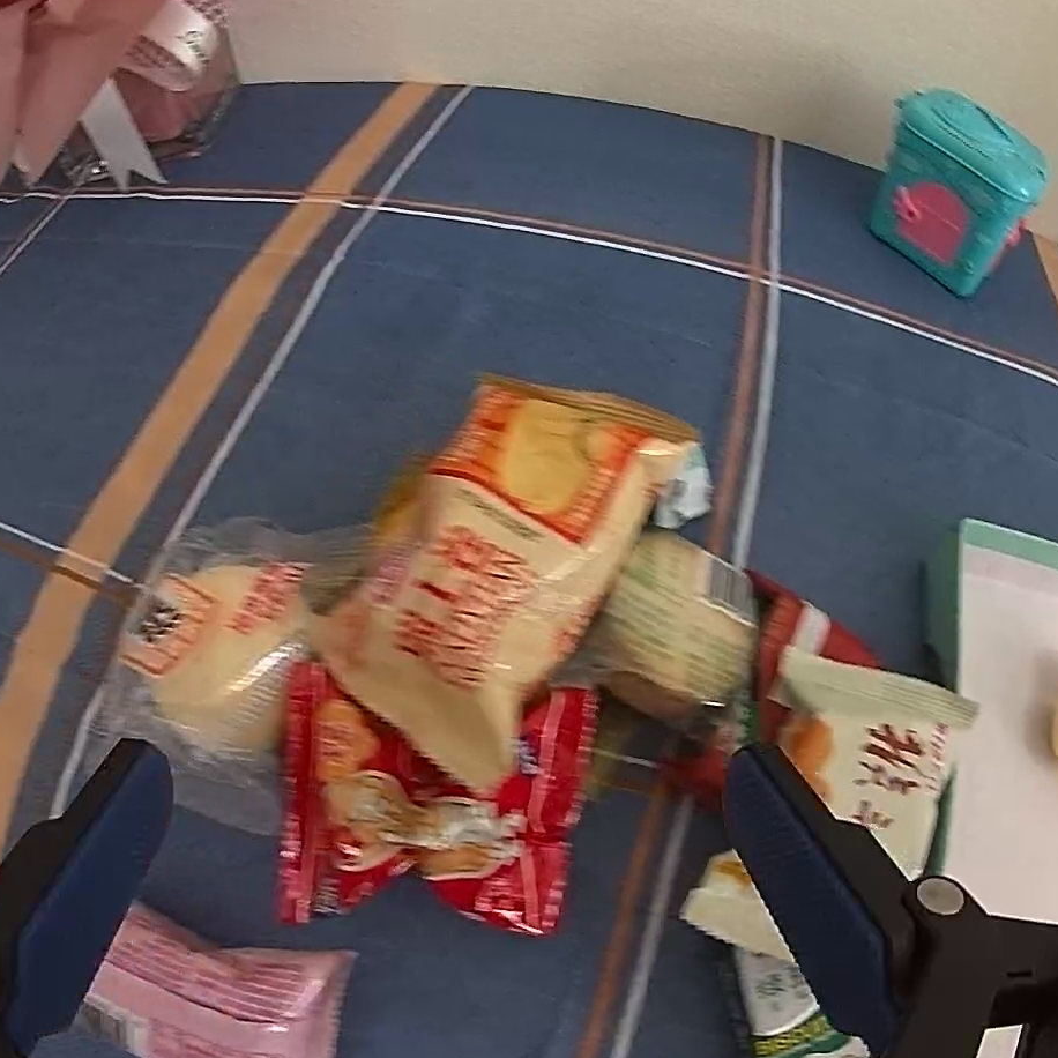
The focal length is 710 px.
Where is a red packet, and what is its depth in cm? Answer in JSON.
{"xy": [372, 813], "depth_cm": 16.5}
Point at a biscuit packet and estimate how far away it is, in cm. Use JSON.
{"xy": [519, 526], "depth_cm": 16.5}
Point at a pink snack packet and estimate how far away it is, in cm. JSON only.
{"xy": [244, 1027], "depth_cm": 15.0}
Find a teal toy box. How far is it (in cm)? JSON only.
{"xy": [962, 181], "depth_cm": 23.6}
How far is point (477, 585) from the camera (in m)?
0.16
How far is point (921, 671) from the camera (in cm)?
20.6
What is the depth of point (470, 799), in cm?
16.4
